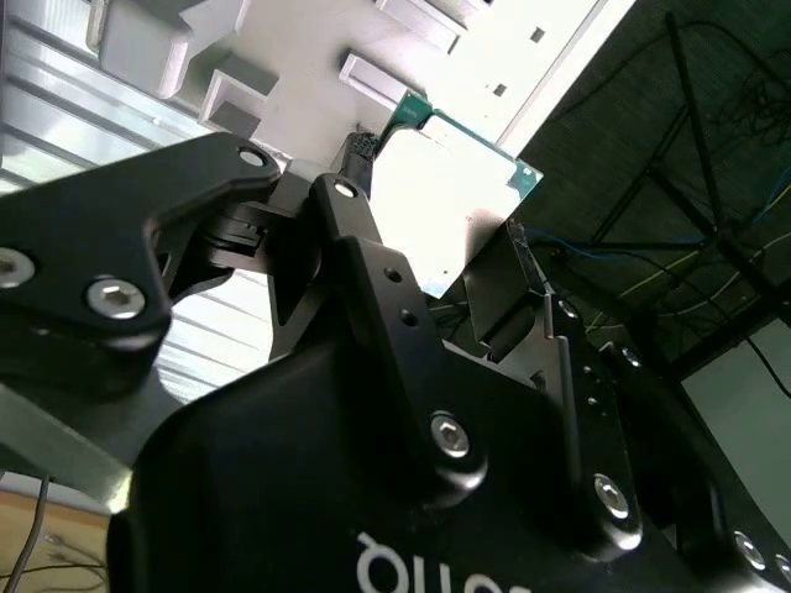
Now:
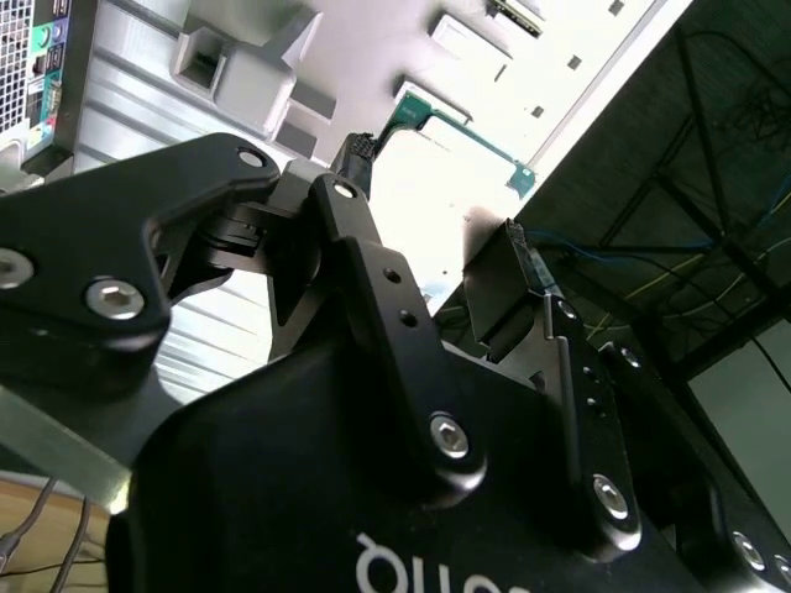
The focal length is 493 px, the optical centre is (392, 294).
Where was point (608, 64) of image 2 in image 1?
[574, 37]
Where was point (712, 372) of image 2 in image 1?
[706, 372]
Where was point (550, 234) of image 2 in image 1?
[542, 231]
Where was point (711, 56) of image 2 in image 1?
[704, 47]
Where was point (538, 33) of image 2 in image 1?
[490, 1]
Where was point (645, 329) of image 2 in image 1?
[639, 328]
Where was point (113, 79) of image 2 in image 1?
[36, 54]
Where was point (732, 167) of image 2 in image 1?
[727, 162]
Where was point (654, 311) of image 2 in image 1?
[648, 310]
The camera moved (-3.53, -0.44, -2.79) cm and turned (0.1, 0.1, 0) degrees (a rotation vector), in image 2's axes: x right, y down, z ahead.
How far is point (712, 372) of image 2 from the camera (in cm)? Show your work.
Match in image 1: (706, 372)
Lens distortion: small
With the camera's turn undone = (706, 372) rotated by (-0.1, -0.1, 0) degrees = (705, 373)
Parallax in x = 705 - 712 = -7 px, too small to triangulate
Estimated depth ≈ 123.6 cm
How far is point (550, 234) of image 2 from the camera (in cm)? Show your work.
Match in image 1: (542, 231)
Lens distortion: small
With the camera's turn undone = (542, 231) rotated by (-0.1, -0.1, 0) degrees = (541, 232)
Parallax in x = 541 - 550 = -9 px, too small to triangulate
Estimated depth ≈ 135.5 cm
